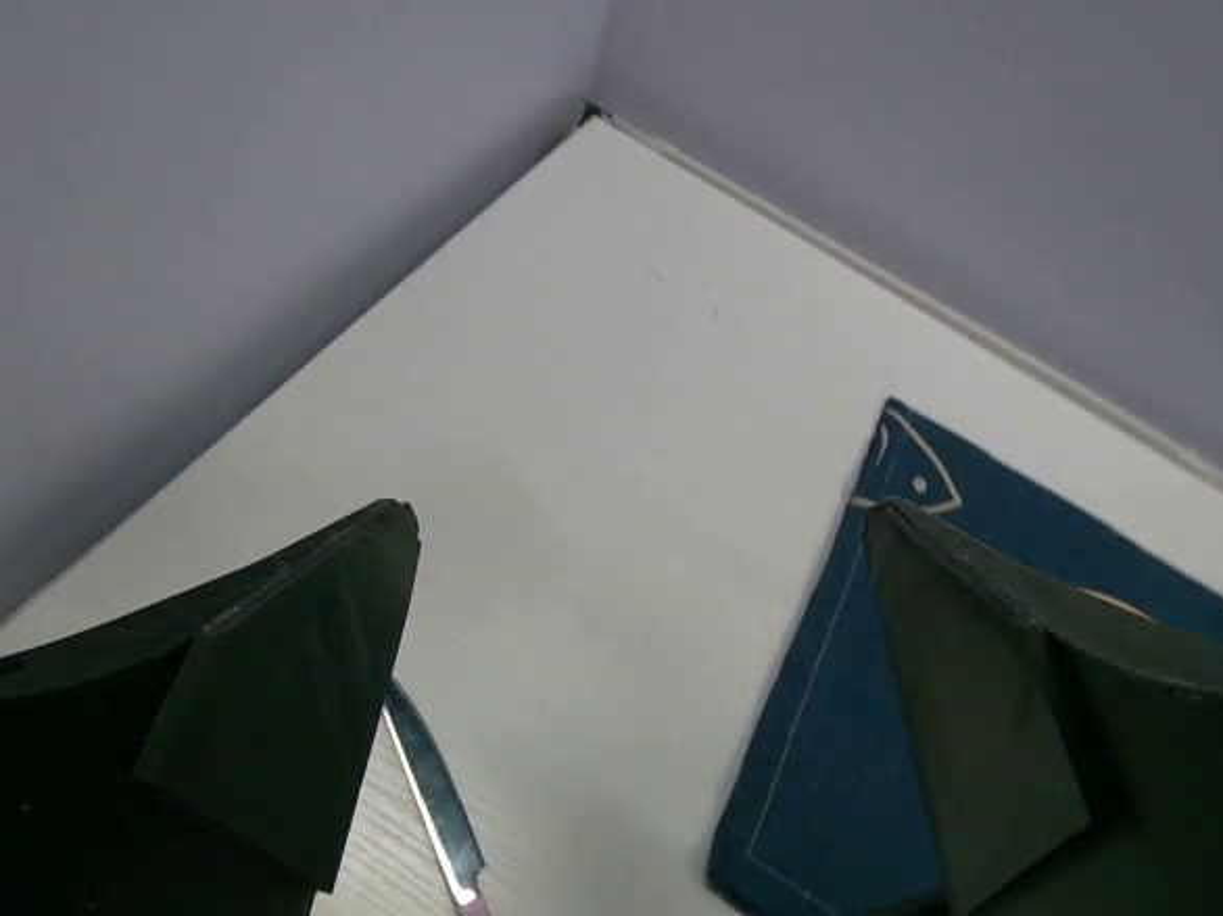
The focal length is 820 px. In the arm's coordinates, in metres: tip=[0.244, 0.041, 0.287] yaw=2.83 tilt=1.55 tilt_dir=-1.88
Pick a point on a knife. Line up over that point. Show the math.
Knife: pixel (451, 837)
Going straight down, the gripper lands at: (469, 832)
Gap right in the image ≈ -0.007 m
Gap up in the image ≈ -0.003 m
Image right, in the arm's axes = (cos(yaw), sin(yaw)) = (cos(2.83), sin(2.83)) = (-0.952, 0.307)
Image up, in the arm's axes = (-sin(yaw), cos(yaw)) = (-0.307, -0.952)
Move = gap right × image right + gap up × image up = -0.007 × (-0.952, 0.307) + (-0.003) × (-0.307, -0.952) = (0.008, 0.001) m
Target = tip + move = (0.244, 0.041) + (0.008, 0.001) = (0.252, 0.042) m
Distance to move = √(0.008² + 0.001²) = 0.008 m
Lined up already (within 0.02 m)? 0.008 < 0.02, so yes
